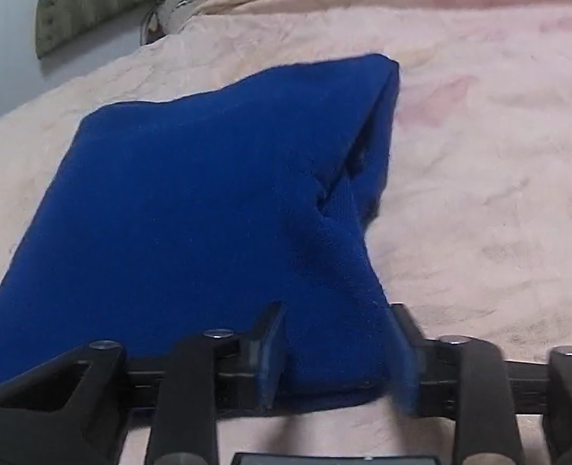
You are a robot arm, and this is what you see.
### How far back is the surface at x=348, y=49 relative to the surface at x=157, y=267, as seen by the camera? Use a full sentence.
Measured from the camera, the surface at x=348, y=49 sits behind the surface at x=157, y=267 by 7 inches.

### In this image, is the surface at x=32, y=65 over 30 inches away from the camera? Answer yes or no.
Yes

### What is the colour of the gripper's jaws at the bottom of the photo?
Black or very dark grey

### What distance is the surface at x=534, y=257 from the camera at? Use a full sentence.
In camera coordinates, the surface at x=534, y=257 has a depth of 7 inches.

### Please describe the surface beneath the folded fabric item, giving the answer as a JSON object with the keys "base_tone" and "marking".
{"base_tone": "pale cream or beige", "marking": "faint, blotchy pinkish patches"}

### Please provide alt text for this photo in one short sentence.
A folded blue cloth lies on a pale, pink-tinged fabric surface in front of a robotic gripper.

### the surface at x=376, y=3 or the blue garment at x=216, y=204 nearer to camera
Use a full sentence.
In this photo, of the surface at x=376, y=3 and the blue garment at x=216, y=204, the one closer to the camera is the blue garment at x=216, y=204.

